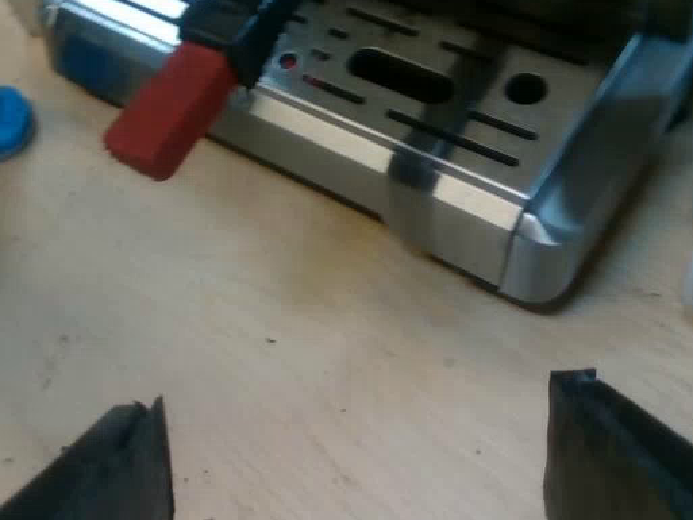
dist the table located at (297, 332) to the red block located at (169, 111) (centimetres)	15.1
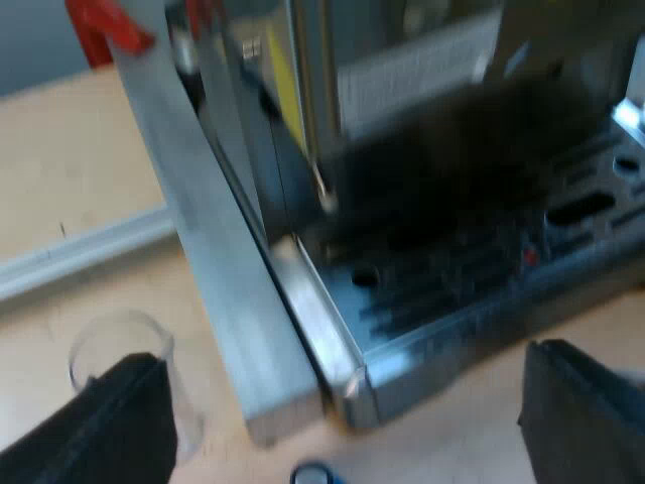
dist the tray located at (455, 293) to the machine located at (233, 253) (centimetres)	16.3
